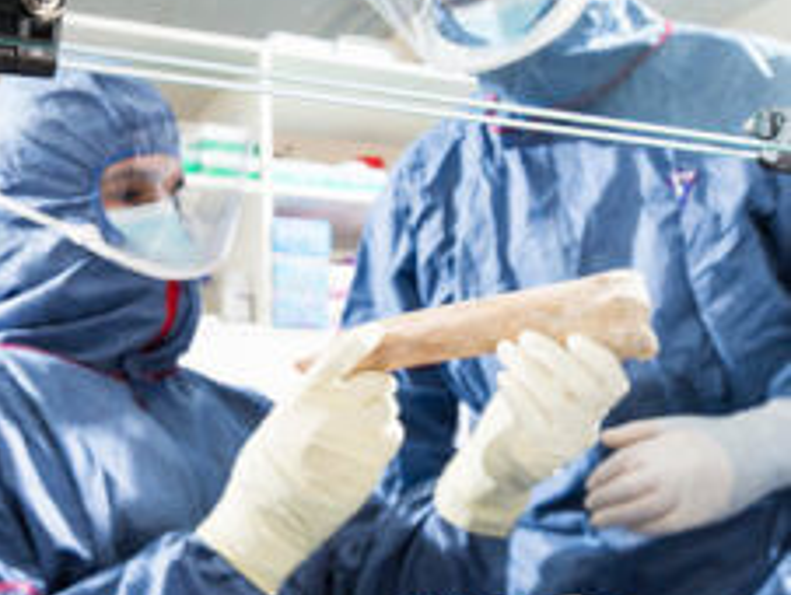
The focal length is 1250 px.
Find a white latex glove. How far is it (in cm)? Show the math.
Position in the image: (306, 467)
Endpoints: (239, 568), (379, 330)
Apparent size = √((379 − 239)² + (568 − 330)²) = 276 px
True size ≈ 17.6 cm
Distance = focal length × true size ÷ apparent size = 1250 × 17.6 ÷ 276 = 79.7 cm
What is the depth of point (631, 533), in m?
0.765
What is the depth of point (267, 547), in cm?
80.0
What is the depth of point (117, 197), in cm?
86.5
